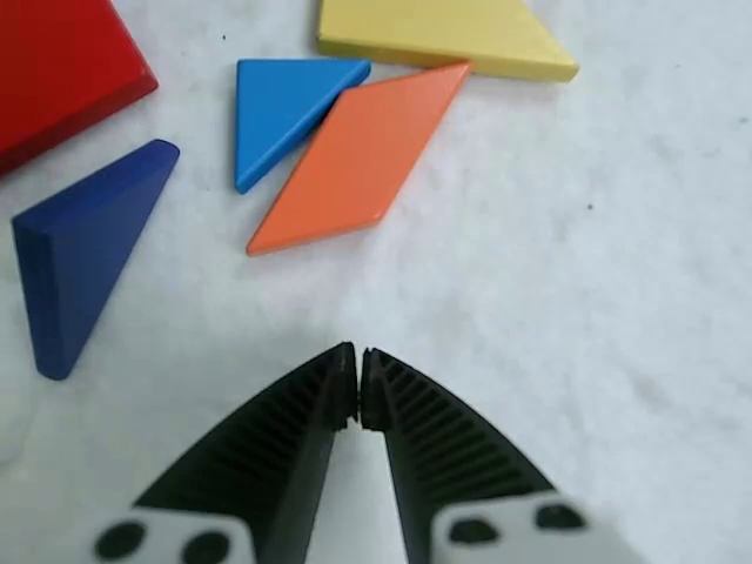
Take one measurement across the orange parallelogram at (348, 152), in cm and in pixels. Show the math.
True span ≈ 2.5 cm
Endpoints: (317, 133), (402, 186)
Span in the image = sqrt((402 - 317)^2 + (186 - 133)^2) = 100 px
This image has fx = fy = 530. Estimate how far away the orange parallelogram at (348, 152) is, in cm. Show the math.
Distance = focal length * true span / span in the image = 530 * 2.5 / 100 = 13.2 cm
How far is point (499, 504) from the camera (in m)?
0.076
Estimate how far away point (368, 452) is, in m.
0.135
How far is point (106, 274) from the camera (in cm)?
12.9
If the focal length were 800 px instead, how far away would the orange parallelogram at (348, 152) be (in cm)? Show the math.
Distance = focal length * true span / span in the image = 800 * 2.5 / 100 = 20.0 cm
